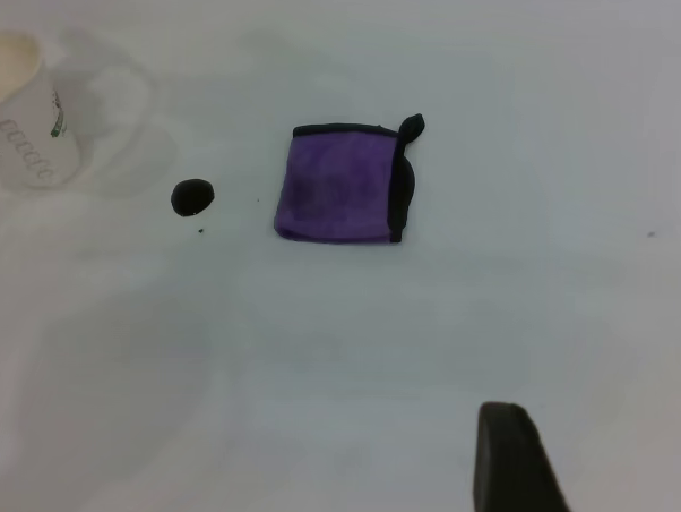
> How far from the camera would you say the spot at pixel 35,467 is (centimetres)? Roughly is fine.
49 centimeters
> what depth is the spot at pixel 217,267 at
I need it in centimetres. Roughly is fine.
57 centimeters
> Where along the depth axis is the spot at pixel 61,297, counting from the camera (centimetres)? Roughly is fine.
56 centimeters
